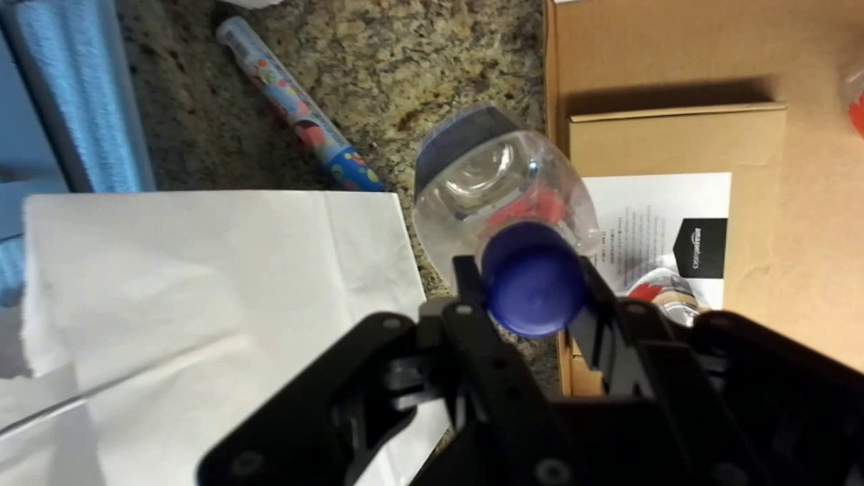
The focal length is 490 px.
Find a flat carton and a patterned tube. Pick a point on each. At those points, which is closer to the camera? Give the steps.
Flat carton: pixel (748, 148), depth ≈ 39.6 cm
Patterned tube: pixel (303, 121), depth ≈ 49.2 cm
Comparison: 39.6 < 49.2
Closer: flat carton
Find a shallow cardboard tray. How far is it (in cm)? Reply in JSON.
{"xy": [675, 48], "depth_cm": 41.2}
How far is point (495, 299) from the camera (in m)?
0.15
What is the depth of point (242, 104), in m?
0.52
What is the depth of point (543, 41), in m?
0.44
